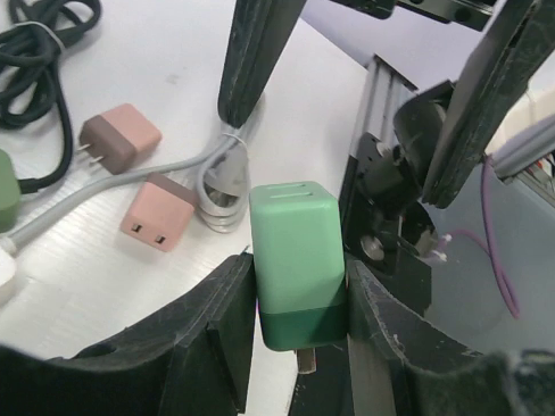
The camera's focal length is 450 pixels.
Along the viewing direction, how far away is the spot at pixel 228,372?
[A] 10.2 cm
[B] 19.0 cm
A
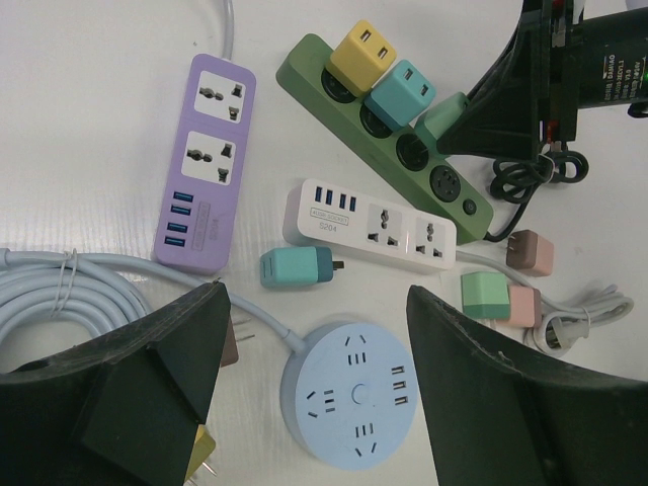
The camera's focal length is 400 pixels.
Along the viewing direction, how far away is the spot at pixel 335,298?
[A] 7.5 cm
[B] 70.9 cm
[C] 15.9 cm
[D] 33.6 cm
D
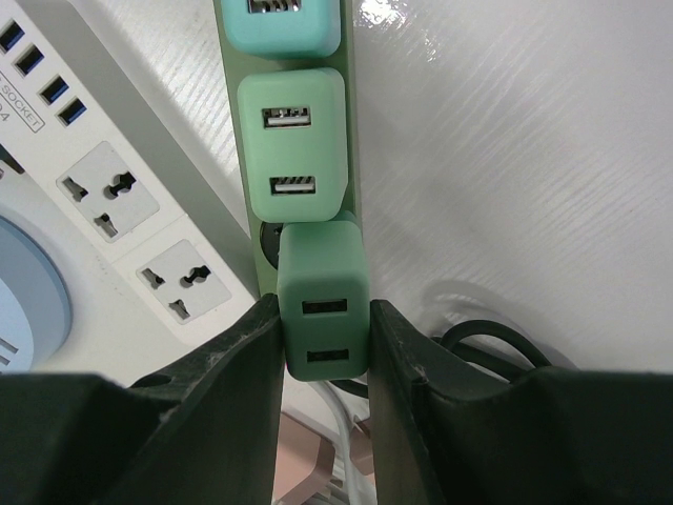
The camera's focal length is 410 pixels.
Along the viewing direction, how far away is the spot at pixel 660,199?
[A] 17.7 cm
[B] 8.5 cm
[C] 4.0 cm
A
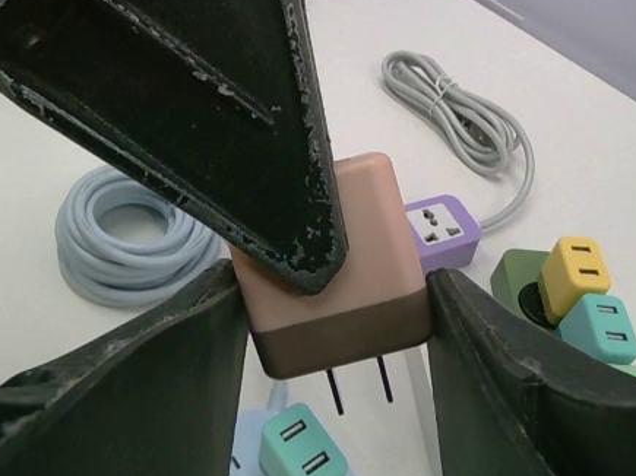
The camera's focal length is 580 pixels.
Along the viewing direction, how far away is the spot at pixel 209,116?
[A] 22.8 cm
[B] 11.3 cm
B
